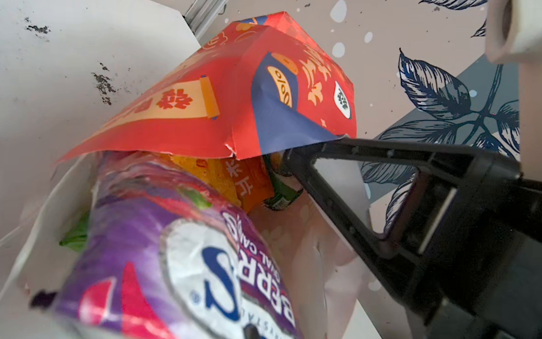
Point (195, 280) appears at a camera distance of 7.8 centimeters.
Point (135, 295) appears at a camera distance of 6.6 centimeters.
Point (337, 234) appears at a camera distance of 17.6 centimeters.
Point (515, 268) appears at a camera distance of 10.6 centimeters.
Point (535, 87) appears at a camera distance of 14.4 centimeters.
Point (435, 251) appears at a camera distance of 13.6 centimeters.
